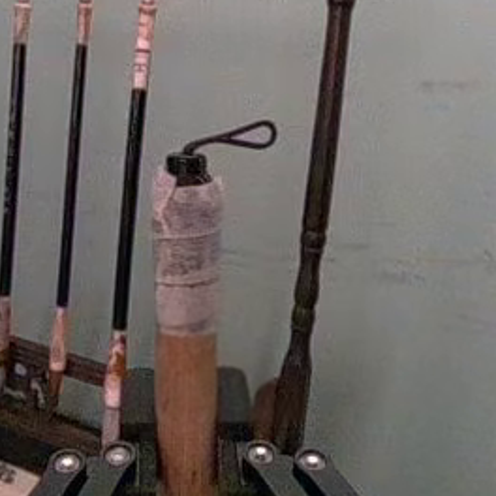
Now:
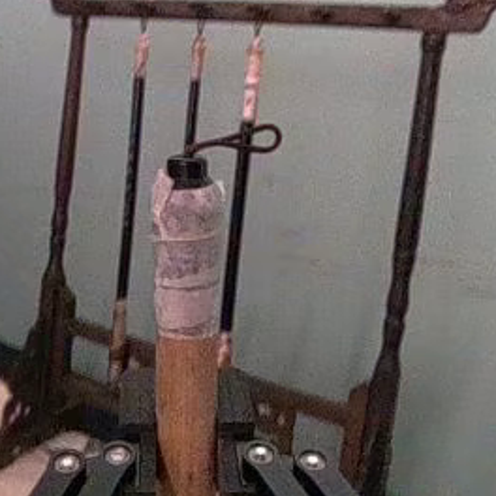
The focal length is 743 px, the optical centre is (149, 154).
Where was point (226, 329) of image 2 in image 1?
[113, 328]
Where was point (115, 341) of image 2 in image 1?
out of view
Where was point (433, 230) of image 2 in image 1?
[343, 211]
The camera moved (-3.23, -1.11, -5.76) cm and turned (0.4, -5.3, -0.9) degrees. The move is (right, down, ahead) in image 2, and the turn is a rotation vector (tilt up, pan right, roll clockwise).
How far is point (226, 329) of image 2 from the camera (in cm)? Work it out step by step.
Same point in image 1: (113, 328)
Lens distortion: small
Without the rotation = (113, 328) rotated by (-0.4, 5.3, 0.9) degrees = (179, 333)
Disparity in x = 179 − 226 = -47 px
Pixels from centre = 179 − 149 = 30 px
Depth = (focal length × move right − pixels from centre × move ahead) ÷ disparity = (743 × (-3.23) − 30 × (-5.76)) ÷ (-47) = (-2399.89 − (-172.8)) ÷ (-47) = -2227.09 ÷ (-47) = 47.4 cm
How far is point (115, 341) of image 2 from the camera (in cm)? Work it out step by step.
Same point in image 1: out of view, so can't triangulate
Depth ≈ 51.3 cm
